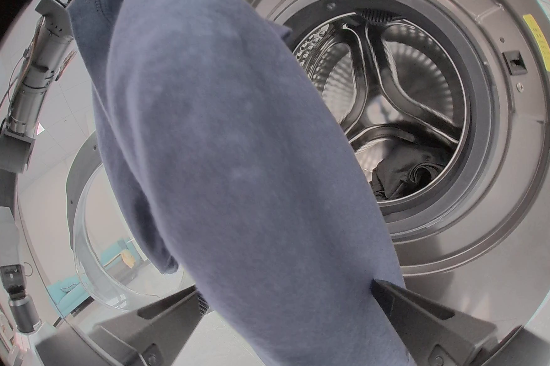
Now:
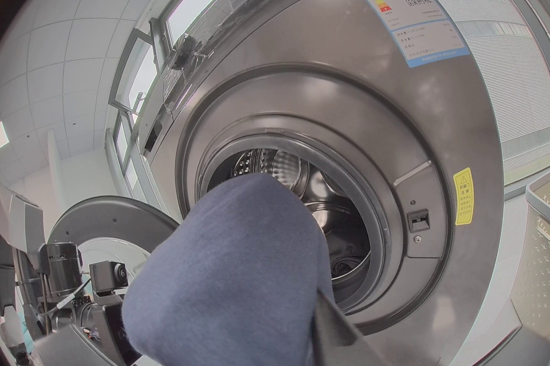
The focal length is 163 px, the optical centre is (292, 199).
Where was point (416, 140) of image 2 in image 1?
moved
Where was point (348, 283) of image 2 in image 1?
[433, 192]
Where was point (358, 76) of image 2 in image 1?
out of view
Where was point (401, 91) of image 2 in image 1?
out of view
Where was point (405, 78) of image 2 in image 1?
out of view
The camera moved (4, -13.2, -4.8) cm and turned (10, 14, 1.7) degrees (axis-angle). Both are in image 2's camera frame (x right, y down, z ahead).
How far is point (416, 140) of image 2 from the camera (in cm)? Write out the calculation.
Same point in image 1: it moved, so can't triangulate
Estimated depth ~ 11.5 cm
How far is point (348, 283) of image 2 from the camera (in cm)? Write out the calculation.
Same point in image 1: (433, 192)
Lens distortion: too large to triangulate
Estimated depth ~ 26.5 cm
